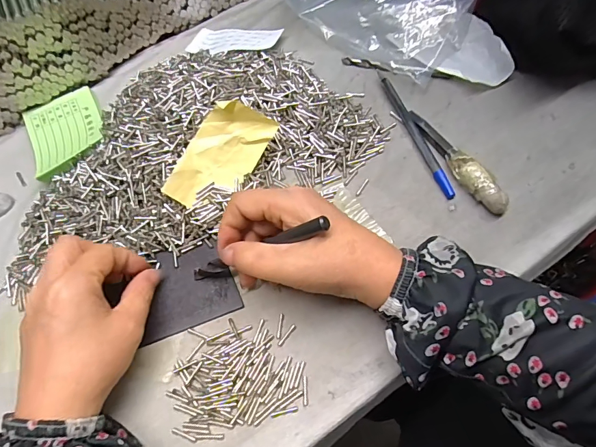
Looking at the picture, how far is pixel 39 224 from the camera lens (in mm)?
321

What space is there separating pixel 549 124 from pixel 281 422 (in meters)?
0.316

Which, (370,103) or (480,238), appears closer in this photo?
(480,238)

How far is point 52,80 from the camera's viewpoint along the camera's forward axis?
1.219ft

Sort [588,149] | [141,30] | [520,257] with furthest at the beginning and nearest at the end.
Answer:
[141,30], [588,149], [520,257]

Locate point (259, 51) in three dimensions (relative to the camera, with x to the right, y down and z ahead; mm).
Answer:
(-38, -168, 384)

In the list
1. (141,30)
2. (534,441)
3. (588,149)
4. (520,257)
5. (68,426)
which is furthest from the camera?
(141,30)

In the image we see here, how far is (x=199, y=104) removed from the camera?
34.1 centimetres

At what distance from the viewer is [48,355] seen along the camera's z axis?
0.218 meters

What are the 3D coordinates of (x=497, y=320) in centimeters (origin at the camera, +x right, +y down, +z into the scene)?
(10.8, 5.3, 21.4)

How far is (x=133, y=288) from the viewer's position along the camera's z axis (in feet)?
0.877

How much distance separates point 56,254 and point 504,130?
35.5cm

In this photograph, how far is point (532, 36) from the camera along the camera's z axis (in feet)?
1.011

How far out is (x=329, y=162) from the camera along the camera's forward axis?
33.0 centimetres

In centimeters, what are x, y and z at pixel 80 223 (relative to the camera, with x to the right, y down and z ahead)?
(-17.4, 0.0, 31.4)

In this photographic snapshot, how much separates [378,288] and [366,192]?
10.9 centimetres

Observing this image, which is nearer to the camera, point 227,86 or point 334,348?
point 334,348

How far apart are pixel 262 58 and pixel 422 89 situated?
0.152 metres

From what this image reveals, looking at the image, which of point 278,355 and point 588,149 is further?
point 588,149

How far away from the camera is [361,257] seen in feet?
0.760

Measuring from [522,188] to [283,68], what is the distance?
0.756 ft

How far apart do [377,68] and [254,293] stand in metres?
0.239

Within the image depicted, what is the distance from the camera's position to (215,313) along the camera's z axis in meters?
0.285
